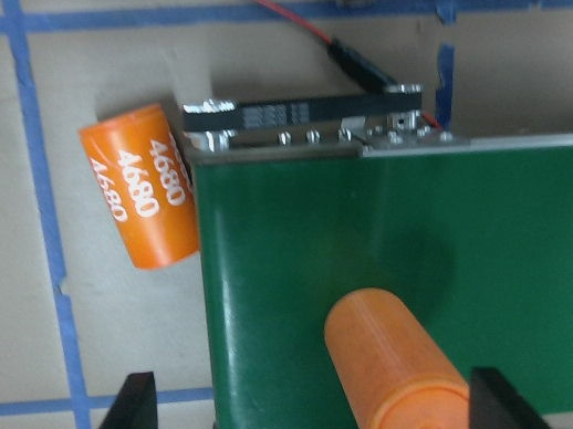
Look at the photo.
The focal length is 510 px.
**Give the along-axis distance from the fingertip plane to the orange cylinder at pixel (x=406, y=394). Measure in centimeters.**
Around 3.2 centimeters

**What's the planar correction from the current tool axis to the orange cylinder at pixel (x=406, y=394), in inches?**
Right: 1.6 inches and down: 0.8 inches

